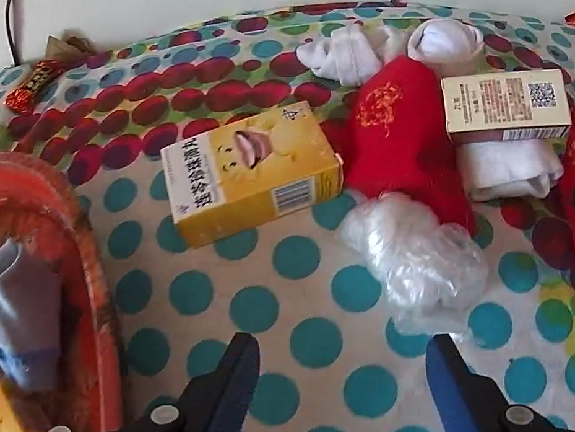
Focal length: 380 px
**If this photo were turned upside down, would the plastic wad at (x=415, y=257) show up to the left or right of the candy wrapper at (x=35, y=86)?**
left

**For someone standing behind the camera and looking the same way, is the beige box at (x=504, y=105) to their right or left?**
right

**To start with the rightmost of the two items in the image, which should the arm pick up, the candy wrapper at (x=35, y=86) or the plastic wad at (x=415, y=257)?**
the plastic wad

